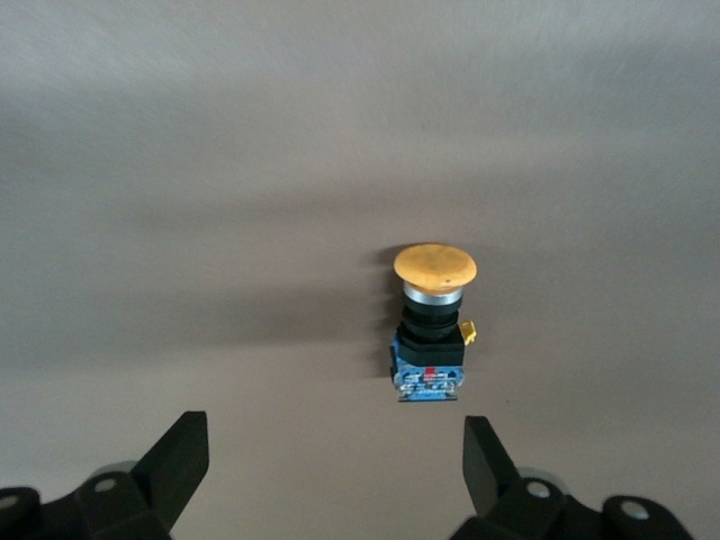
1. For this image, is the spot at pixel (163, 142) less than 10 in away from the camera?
yes
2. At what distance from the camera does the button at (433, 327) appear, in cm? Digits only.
20.8
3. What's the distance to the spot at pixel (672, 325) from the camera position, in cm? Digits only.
24.5
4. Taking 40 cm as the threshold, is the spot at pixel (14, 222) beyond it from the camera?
no
